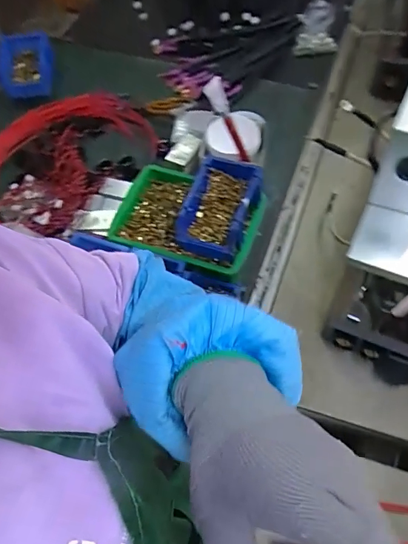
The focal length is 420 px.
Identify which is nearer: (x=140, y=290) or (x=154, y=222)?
(x=140, y=290)

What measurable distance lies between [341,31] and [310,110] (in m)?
0.287

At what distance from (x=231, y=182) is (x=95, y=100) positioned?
433 millimetres

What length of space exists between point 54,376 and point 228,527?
0.126m

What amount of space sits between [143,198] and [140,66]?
17.90 inches

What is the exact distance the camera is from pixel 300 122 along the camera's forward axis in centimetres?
110.3

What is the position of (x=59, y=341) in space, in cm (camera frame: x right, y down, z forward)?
(-8.4, 4.2, 25.1)

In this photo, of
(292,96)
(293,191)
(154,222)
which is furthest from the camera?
(292,96)

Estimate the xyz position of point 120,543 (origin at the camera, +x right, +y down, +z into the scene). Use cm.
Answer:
(-4.7, 15.4, 22.9)

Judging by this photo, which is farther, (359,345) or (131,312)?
(359,345)

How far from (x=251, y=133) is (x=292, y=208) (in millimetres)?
176

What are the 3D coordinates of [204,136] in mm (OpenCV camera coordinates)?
(3, -253, 839)

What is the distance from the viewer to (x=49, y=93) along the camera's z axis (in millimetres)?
1044

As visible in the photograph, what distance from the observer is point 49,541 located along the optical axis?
0.668 feet

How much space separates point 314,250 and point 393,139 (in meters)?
0.406

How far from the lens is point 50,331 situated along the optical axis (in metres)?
0.249

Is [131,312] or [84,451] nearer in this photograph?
[84,451]

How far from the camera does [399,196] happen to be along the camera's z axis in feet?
1.585

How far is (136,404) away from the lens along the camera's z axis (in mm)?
260

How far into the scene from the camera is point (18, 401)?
0.731ft

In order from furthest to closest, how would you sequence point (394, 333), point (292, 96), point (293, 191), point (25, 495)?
point (292, 96)
point (293, 191)
point (394, 333)
point (25, 495)

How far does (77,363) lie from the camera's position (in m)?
0.257

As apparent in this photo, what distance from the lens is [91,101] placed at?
39.34 inches
